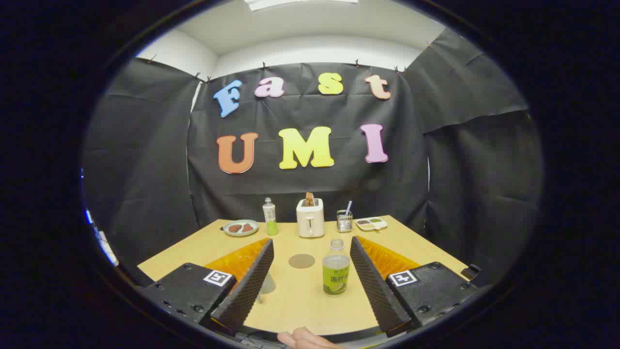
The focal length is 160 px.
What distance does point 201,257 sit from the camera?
1.333 feet

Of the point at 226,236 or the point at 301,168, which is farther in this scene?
the point at 301,168

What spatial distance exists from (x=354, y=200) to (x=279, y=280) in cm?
72.8

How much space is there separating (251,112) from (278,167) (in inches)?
20.27

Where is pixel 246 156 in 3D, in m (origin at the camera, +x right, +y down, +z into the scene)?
(-0.448, -0.163, 0.959)

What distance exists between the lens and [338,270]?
0.269m

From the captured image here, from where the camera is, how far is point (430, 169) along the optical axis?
900mm

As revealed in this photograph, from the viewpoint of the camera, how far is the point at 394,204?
95.1 centimetres

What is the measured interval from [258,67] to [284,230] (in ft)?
4.917

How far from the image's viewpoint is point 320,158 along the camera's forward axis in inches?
38.59

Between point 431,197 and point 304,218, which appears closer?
point 304,218

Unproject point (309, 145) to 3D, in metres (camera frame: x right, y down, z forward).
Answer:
(-0.033, -0.236, 0.986)

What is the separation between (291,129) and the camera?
0.988 m

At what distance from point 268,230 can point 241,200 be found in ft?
1.209

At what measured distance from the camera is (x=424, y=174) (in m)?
0.925

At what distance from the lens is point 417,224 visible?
0.929 metres

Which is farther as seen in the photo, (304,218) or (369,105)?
(369,105)

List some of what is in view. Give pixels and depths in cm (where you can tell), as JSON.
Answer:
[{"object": "plate", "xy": [240, 228], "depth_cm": 74.2}, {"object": "utensil holder", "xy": [344, 220], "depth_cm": 74.0}, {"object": "table", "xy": [301, 305]}, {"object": "small tray", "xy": [372, 223], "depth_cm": 76.0}, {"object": "cup", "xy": [265, 286]}, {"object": "toaster", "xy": [310, 218], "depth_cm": 67.2}]
